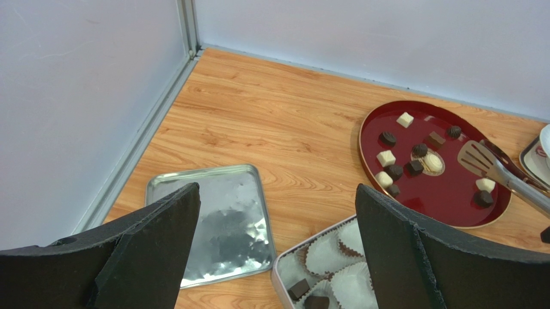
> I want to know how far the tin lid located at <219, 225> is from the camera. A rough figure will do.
0.44 m.
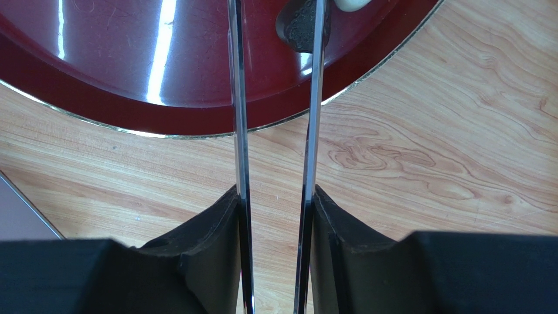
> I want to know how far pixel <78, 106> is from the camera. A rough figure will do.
0.16 m.
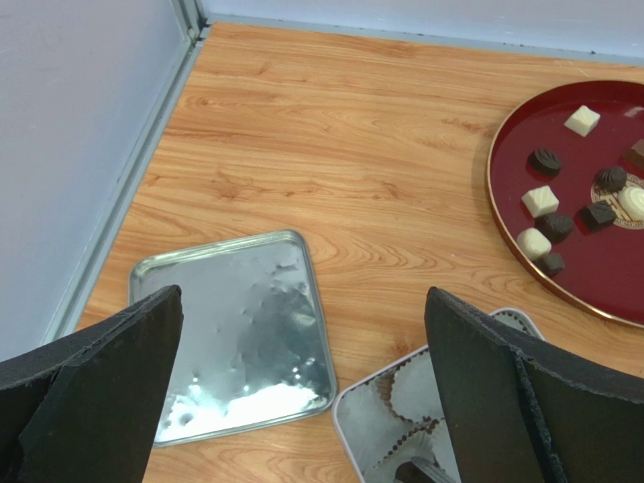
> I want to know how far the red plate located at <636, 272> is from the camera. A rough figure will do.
0.44 m.
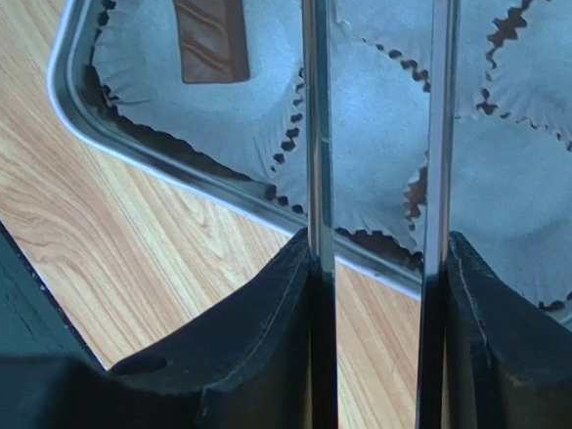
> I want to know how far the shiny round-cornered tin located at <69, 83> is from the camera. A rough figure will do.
0.20 m.
